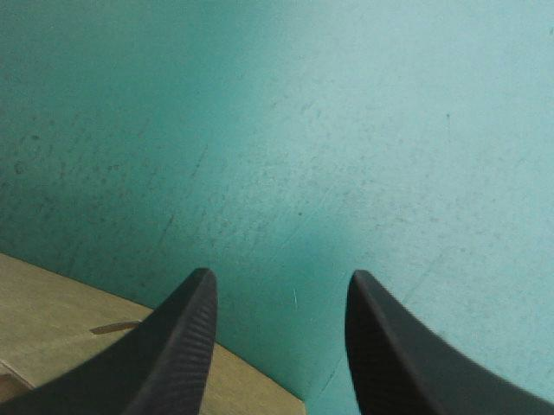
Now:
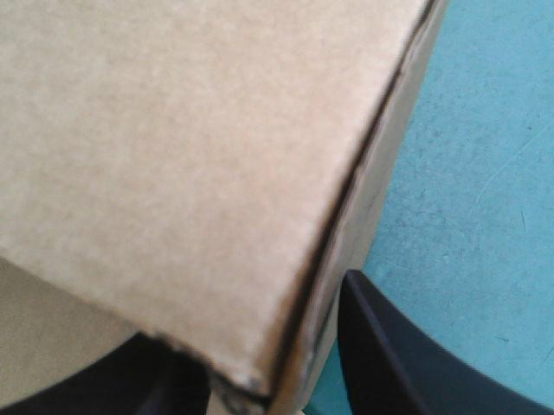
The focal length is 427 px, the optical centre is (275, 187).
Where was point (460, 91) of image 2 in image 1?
[243, 180]
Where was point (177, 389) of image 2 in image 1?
on the gripper
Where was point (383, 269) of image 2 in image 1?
hidden
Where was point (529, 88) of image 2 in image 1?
[300, 175]
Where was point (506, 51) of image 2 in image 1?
[281, 138]
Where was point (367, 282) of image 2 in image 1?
on the gripper
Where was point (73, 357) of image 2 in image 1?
out of view
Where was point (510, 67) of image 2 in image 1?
[284, 154]
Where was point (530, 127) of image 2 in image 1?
[300, 213]
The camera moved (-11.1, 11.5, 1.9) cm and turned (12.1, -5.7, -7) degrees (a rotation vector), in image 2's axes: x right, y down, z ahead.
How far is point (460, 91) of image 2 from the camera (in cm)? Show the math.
Same point in image 1: (243, 180)
Lens distortion: small
With the camera's turn undone = (243, 180) rotated by (-12.1, 5.7, 7) degrees = (281, 270)
Disparity in x = 281 - 460 = -179 px
Pixels from centre = 281 - 275 = 6 px
Depth = (focal length · move right - pixels from centre · move ahead) / disparity = (427 · (-11.1) - 6 · 1.9) / (-179) = (-4739.7 - 11.4) / (-179) = -4751.1 / (-179) = 26.5 cm
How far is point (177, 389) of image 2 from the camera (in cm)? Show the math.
Same point in image 1: it moves with the camera, so can't triangulate
Depth ≈ 7.3 cm
